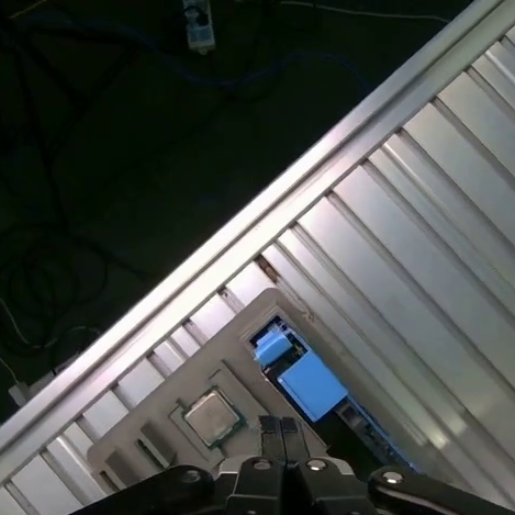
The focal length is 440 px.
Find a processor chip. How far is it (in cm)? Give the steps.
Position in the image: (211, 416)
Edges: (198, 400), (226, 435)
Size in the image = sqrt((226 - 198)^2 + (435 - 400)^2) = 45 px
Real size ≈ 3.5 cm
Depth = focal length * real size / size in the image = 440 * 3.5 / 45 = 34.2 cm
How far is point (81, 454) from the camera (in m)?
0.353
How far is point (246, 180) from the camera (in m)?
1.193
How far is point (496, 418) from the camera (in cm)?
34.8
